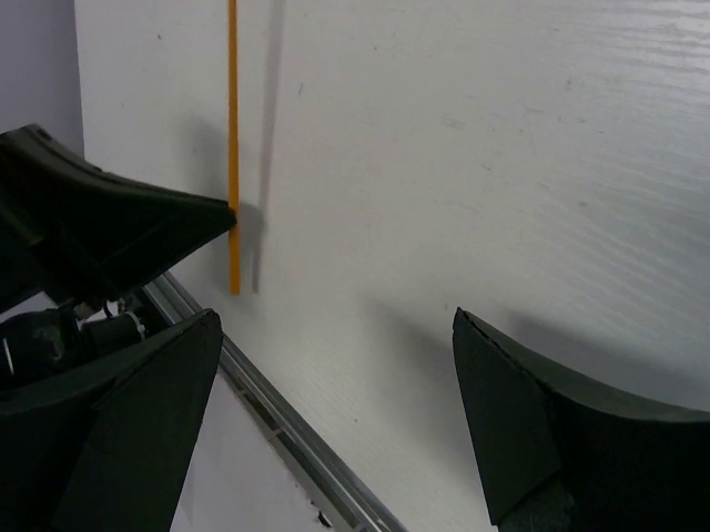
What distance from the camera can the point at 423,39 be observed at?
18.0cm

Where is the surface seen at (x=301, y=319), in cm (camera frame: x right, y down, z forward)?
(-3.5, 3.0, 27.9)

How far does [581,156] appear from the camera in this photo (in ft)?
0.472

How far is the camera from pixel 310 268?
0.863 feet

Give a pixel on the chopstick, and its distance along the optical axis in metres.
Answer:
[233, 144], 0.299 metres

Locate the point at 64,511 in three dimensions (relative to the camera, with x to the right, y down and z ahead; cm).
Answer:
(-4.8, 4.0, 7.1)

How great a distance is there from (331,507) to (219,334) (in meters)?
0.204

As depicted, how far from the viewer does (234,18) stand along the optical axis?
0.909 ft

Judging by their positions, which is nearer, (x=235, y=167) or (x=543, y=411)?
(x=543, y=411)

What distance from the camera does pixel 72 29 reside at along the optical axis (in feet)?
1.799

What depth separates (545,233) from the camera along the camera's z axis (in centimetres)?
15.7

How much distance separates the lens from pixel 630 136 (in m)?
0.133

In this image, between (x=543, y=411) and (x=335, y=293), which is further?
(x=335, y=293)

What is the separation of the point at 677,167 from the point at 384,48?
0.421 ft

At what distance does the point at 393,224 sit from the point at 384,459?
13.3cm

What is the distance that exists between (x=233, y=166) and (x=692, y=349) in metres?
0.270

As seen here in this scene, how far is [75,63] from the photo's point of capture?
56.8 cm

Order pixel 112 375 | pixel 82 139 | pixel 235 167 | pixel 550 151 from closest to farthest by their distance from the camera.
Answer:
pixel 112 375 < pixel 550 151 < pixel 235 167 < pixel 82 139
